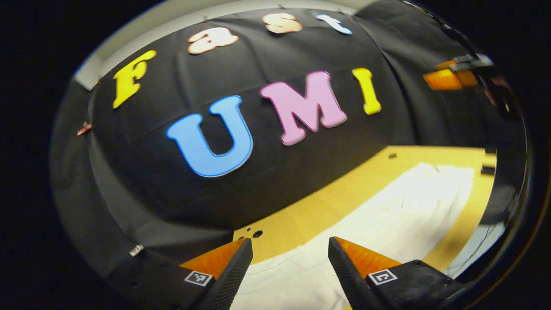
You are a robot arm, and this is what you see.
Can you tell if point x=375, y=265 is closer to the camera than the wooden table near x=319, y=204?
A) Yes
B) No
A
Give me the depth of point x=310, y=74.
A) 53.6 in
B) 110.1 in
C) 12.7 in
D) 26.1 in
D
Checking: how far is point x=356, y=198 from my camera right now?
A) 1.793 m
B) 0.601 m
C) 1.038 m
B
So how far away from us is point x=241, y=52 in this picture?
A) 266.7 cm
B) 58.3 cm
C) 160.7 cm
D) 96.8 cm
B
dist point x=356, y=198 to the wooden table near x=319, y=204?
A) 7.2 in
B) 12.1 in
A
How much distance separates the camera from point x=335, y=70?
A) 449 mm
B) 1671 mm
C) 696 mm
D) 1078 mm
C
